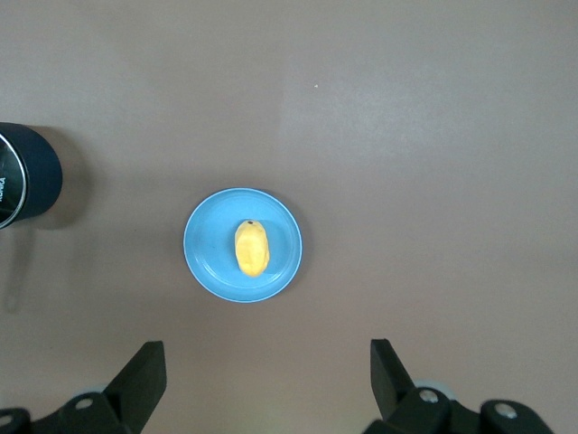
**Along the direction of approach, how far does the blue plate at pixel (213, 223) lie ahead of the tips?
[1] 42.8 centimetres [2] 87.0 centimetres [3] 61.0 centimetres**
[1] 42.8 centimetres

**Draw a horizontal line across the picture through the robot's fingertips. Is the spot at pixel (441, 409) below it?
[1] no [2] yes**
[2] yes

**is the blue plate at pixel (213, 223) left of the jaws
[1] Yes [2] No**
[1] Yes

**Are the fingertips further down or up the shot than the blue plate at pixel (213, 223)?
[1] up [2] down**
[2] down

